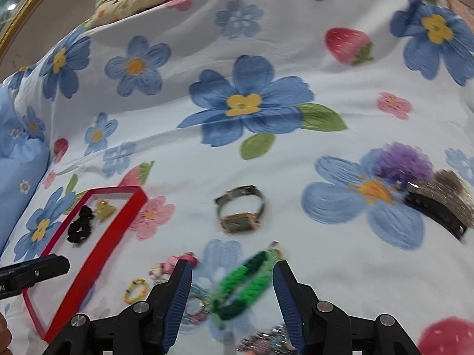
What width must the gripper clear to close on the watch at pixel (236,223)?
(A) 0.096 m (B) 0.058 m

B

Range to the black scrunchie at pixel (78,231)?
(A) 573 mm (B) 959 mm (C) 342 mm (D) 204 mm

C

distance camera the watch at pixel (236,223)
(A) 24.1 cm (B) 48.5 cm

A

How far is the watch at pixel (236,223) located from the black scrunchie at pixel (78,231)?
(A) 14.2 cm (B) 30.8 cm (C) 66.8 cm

B

